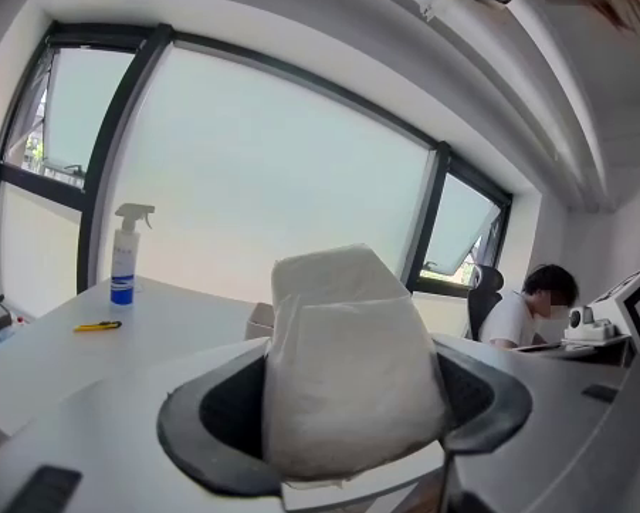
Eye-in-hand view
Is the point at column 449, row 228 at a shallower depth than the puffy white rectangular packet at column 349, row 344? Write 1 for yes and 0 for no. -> 0
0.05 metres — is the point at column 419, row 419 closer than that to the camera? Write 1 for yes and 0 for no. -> 0
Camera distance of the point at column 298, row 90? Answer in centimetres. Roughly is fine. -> 90 centimetres
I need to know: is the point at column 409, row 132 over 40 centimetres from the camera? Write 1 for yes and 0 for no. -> 1
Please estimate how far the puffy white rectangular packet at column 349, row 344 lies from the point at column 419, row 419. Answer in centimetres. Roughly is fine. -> 4 centimetres
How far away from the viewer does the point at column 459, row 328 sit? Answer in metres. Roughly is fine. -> 1.50 metres
